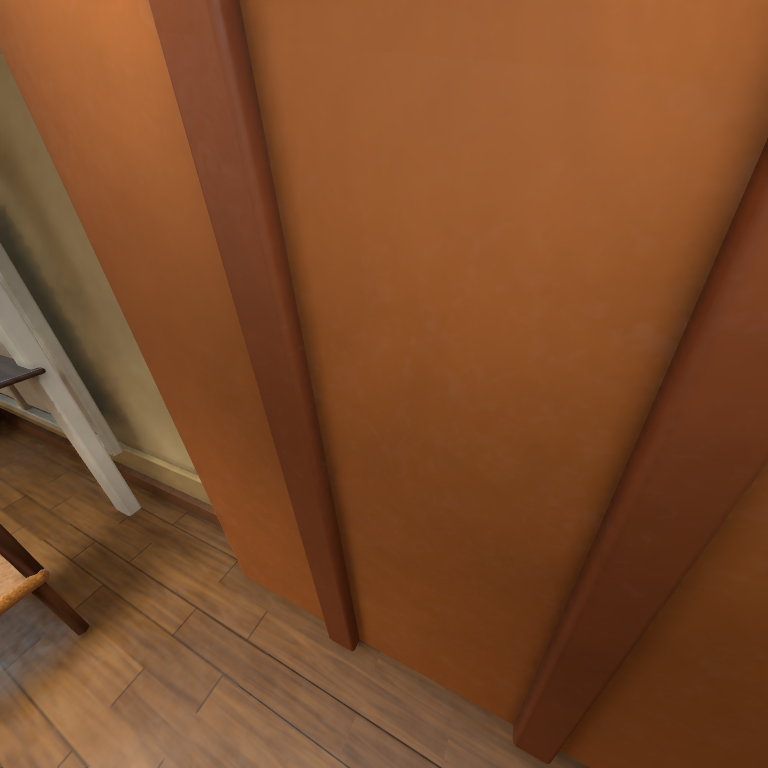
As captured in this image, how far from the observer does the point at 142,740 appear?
1.188 metres

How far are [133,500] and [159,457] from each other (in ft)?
0.936

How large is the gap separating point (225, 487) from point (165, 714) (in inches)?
36.21

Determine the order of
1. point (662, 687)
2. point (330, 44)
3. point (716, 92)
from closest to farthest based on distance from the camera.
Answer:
point (716, 92) → point (330, 44) → point (662, 687)

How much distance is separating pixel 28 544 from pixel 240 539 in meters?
1.619

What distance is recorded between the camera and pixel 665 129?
33.5cm

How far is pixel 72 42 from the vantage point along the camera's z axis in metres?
0.593

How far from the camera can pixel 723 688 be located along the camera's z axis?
25.60 inches

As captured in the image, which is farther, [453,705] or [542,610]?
[453,705]

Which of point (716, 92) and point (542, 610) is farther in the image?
point (542, 610)

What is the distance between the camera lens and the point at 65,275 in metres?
1.506

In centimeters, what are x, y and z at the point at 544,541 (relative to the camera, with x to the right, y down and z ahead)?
(33.5, 32.9, 67.1)

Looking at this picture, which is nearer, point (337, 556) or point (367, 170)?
point (367, 170)

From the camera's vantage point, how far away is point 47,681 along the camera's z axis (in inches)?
53.32

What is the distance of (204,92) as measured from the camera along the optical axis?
478 millimetres

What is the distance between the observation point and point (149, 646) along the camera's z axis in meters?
1.445

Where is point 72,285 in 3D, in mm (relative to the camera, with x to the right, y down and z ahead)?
(-1477, -467, 1522)

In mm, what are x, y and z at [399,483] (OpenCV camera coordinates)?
(38, 242, 782)

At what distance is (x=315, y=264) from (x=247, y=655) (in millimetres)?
1683

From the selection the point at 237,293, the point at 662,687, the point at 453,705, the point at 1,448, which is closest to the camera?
the point at 237,293

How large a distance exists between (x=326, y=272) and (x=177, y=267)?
42.3cm

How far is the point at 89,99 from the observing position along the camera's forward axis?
2.092 ft

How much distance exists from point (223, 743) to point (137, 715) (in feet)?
1.252
